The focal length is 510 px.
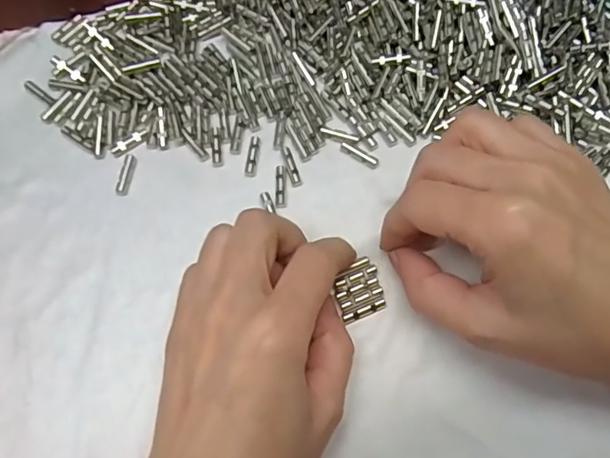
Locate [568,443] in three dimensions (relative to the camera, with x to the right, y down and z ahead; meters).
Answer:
(0.106, 0.086, 0.205)

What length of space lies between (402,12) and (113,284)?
0.196 meters

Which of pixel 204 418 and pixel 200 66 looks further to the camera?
pixel 200 66

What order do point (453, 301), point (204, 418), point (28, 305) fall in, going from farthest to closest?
point (28, 305), point (453, 301), point (204, 418)

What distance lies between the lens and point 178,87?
0.259 meters

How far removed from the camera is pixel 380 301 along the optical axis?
22.4 cm

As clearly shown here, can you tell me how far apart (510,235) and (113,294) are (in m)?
0.169

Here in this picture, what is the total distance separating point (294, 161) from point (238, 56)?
2.62 inches

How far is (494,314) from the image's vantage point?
185 millimetres

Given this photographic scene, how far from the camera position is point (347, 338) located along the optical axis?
0.206 metres

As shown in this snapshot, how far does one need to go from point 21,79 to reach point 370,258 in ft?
0.663

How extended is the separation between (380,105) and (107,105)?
0.452 ft

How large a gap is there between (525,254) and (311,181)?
11.3 centimetres

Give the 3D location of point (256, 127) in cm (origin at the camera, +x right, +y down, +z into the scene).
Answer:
(-2.4, -5.1, 25.8)

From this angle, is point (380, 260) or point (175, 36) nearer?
point (380, 260)

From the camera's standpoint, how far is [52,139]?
0.259 meters

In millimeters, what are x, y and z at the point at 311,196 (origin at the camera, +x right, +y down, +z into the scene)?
(3, -16, 247)

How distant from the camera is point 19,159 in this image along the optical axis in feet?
0.842

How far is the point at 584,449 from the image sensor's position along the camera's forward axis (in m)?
0.205

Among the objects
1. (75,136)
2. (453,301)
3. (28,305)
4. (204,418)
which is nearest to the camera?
(204,418)

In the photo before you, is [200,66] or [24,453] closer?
[24,453]

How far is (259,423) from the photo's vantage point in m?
0.165

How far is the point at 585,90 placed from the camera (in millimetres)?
257
